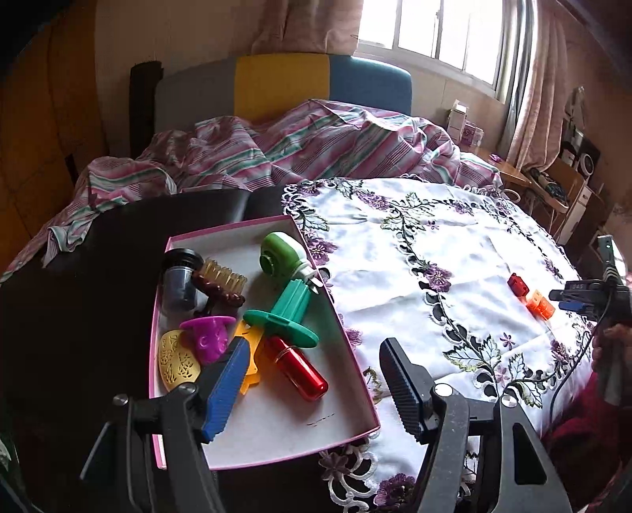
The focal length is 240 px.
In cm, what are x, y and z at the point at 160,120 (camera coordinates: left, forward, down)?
(65.1, 72.1, -66.1)

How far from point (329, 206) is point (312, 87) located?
26.89 inches

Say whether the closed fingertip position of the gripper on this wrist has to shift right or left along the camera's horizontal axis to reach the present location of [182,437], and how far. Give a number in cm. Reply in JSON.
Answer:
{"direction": "left", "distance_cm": 3.7}

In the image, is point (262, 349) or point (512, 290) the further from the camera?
point (512, 290)

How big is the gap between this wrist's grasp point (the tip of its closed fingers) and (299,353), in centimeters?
9.0

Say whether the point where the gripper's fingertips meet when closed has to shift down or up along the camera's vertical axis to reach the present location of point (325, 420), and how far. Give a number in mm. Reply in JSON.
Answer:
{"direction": "down", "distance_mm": 94}

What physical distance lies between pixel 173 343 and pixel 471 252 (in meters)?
0.478

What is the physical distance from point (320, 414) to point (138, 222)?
48.5cm

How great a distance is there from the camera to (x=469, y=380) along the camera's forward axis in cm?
21.6

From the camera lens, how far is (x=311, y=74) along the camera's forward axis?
2.329ft

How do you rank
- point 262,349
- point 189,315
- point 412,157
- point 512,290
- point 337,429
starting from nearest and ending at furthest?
point 337,429 → point 262,349 → point 189,315 → point 512,290 → point 412,157

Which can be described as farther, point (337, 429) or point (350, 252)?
point (350, 252)

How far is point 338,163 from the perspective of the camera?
2.084ft

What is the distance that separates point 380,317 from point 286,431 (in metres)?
0.164

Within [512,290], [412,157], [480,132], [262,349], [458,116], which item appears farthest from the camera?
[480,132]

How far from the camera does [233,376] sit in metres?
0.088

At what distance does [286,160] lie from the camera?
2.110ft

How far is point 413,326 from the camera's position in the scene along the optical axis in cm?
26.9

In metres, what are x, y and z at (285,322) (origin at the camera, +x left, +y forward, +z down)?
(0.026, 0.218, 0.043)

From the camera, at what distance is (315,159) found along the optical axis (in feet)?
2.081

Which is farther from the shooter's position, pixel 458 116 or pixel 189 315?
pixel 458 116

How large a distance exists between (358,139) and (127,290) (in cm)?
65.5

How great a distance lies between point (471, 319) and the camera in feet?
0.919

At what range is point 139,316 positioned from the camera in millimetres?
256

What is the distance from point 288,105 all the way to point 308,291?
0.855 m

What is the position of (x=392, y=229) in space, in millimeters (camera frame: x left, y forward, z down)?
(-137, 405, -82)

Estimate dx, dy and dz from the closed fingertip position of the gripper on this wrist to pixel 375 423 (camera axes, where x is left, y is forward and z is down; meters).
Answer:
(-0.050, 0.036, 0.085)
